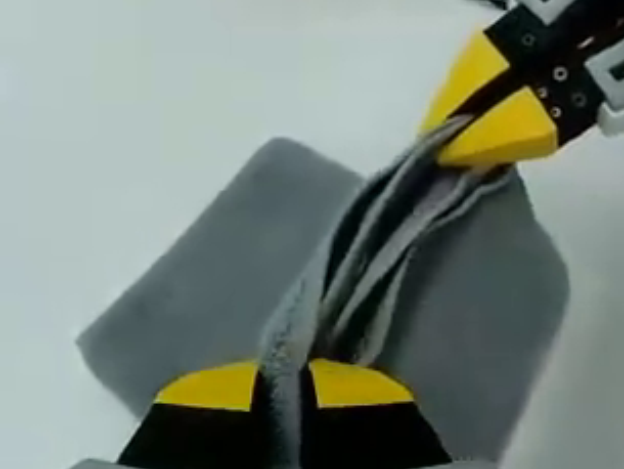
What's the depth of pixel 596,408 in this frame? 8.4 inches.
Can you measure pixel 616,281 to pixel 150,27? 17.5 inches.
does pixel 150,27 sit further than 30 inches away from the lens No.
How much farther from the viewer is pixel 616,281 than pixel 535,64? 4.1 inches.
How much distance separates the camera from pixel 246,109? 12.0 inches.
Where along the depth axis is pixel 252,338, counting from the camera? 8.8 inches.
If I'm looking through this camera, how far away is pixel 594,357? 9.0 inches.
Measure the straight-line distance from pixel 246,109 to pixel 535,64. 8.2 inches.
